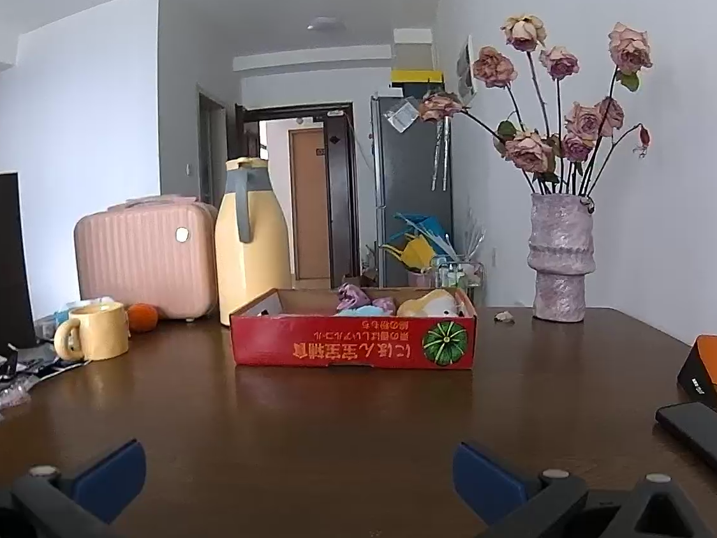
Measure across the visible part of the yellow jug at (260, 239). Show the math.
True size ≈ 13.4 cm
Edge pixels: (215, 243), (289, 237)
Size in pixels = sqrt((289 - 215)^2 + (243 - 237)^2) = 74 px
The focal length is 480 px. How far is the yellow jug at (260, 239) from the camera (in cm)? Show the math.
Depth = focal length * true size / size in pixels = 480 * 13.4 / 74 = 86.9 cm
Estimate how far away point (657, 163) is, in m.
0.666
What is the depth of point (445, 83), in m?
2.956
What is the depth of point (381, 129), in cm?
311.3
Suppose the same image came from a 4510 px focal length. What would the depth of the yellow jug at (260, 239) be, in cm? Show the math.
Depth = focal length * true size / size in pixels = 4510 * 13.4 / 74 = 816.7 cm
